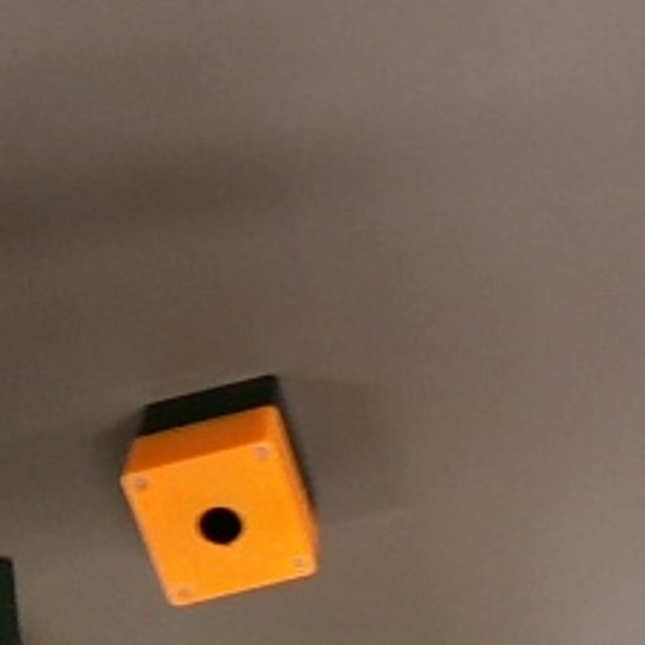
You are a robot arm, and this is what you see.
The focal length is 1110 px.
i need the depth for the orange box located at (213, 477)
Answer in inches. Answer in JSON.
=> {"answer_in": 20.3}
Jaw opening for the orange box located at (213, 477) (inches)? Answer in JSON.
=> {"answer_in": 3.2}
